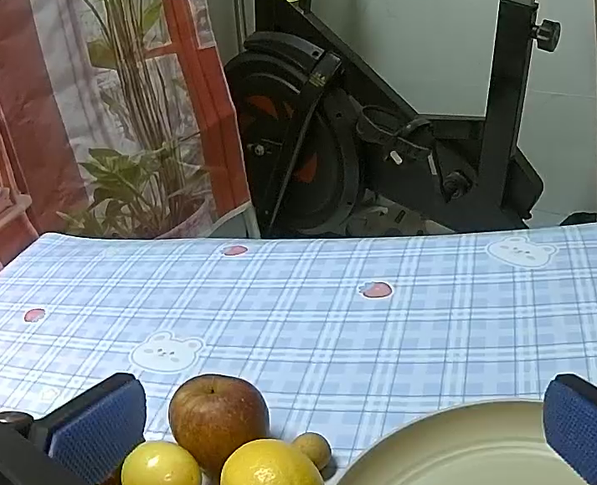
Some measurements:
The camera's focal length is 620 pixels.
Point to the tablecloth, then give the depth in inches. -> x=514, y=310, 19 inches
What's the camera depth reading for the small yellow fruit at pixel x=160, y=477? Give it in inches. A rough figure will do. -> 13 inches
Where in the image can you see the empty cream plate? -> x=447, y=482
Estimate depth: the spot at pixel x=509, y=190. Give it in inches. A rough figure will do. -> 45 inches
